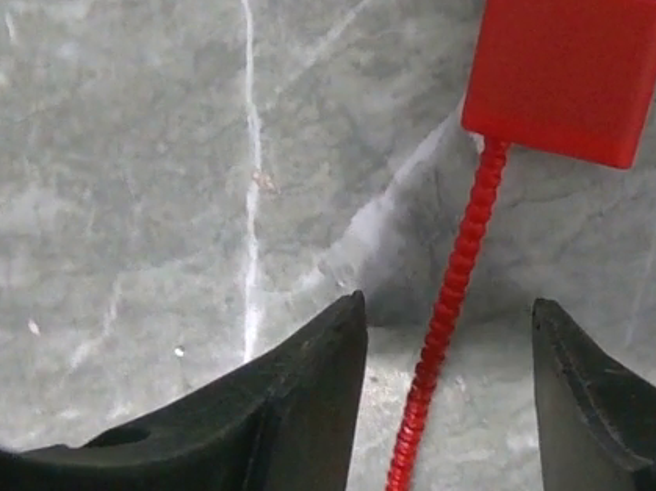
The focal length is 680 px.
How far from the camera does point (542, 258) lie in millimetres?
144

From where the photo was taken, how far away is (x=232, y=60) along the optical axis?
0.148 metres

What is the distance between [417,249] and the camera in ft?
0.491

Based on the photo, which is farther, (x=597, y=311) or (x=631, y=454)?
(x=597, y=311)

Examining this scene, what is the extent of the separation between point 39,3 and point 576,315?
0.132 meters

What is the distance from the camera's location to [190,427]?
0.269 ft

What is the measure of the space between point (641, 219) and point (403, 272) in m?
0.054

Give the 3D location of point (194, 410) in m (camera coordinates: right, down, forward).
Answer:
(-0.016, 0.020, 0.090)

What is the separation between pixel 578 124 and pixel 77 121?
107mm

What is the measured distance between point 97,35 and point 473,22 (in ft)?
0.258

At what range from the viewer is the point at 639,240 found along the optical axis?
137 millimetres

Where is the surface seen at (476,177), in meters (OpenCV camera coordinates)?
(0.031, -0.014, 0.138)

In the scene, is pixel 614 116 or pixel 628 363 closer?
pixel 614 116

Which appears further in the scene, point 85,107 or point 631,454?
point 85,107

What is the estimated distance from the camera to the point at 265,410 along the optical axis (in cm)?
8.7

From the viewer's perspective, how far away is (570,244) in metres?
0.141

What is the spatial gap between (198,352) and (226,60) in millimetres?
68

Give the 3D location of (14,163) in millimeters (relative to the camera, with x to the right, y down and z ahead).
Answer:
(-67, -18, 167)

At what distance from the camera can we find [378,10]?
0.451 ft

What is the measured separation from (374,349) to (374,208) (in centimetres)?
3.3

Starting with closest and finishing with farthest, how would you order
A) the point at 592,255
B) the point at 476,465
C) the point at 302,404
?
1. the point at 302,404
2. the point at 592,255
3. the point at 476,465

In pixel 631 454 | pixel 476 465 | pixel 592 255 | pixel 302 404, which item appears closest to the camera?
pixel 631 454

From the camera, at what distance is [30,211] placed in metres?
0.169
